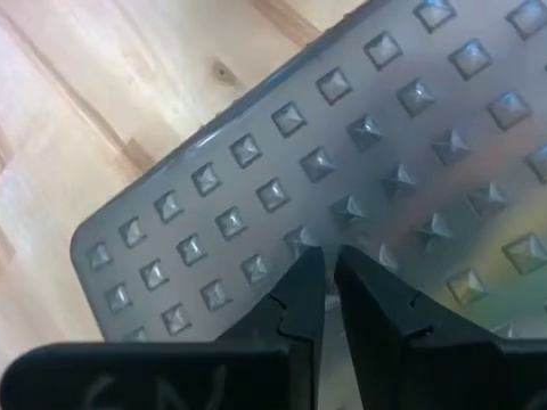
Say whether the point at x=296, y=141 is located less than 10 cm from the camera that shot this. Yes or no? no
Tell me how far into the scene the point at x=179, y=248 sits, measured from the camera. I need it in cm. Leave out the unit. 14.9
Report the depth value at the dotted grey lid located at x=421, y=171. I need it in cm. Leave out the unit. 11.9
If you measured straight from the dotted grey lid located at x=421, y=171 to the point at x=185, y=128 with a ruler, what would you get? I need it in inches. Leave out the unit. 5.0
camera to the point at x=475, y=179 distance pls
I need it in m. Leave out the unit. 0.114
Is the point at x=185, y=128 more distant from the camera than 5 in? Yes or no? yes
